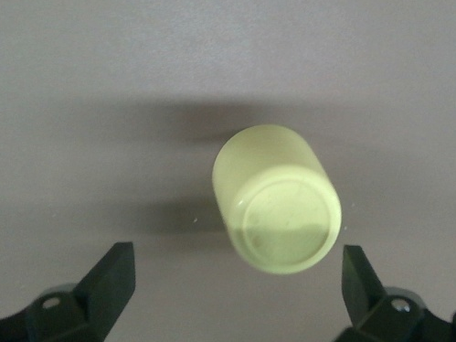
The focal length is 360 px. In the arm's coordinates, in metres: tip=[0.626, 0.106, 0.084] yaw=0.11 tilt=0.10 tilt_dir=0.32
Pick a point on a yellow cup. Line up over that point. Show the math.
Yellow cup: pixel (278, 201)
Going straight down, the gripper lands at: (241, 245)
Error right in the picture ≈ 0.018 m
Error up in the picture ≈ 0.021 m
Picture right, in the arm's axes = (cos(yaw), sin(yaw)) = (cos(0.11), sin(0.11)) = (0.994, 0.110)
Picture up, in the arm's axes = (-sin(yaw), cos(yaw)) = (-0.110, 0.994)
Move = error right × picture right + error up × picture up = 0.018 × (0.994, 0.110) + 0.021 × (-0.110, 0.994) = (0.016, 0.023) m
New position = tip + move = (0.626, 0.106) + (0.016, 0.023) = (0.642, 0.129) m
Length of the move = √(0.016² + 0.023²) = 0.028 m
Lined up to begin with (within 0.02 m)? 0.028 ≥ 0.02, so no
